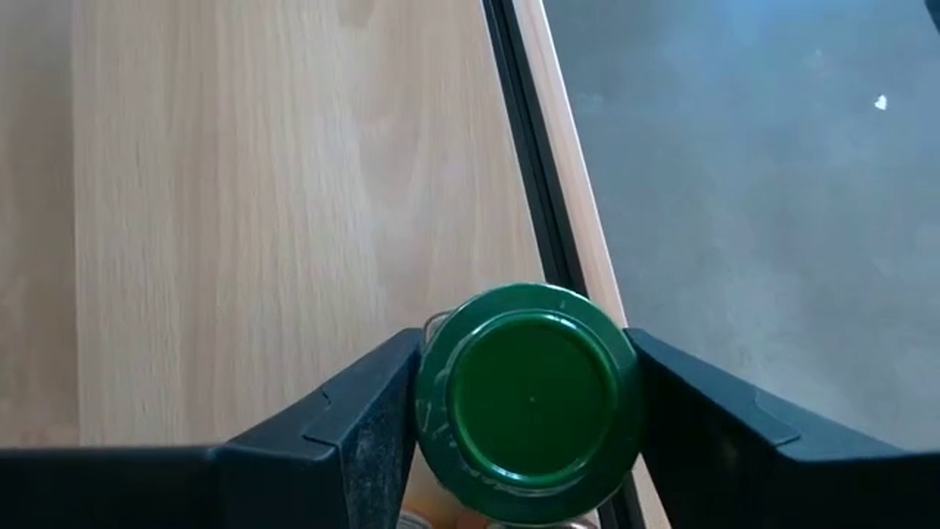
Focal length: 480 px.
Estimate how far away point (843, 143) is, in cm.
120.7
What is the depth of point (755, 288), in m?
1.100
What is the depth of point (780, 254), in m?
1.123
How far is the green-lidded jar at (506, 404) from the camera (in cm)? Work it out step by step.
True span ≈ 4.3 cm
Edges: (414, 404), (641, 404)
Apparent span = 641 - 414 = 227 px
Distance from the camera = focal length × true span / apparent span = 480 × 4.3 / 227 = 9.1 cm
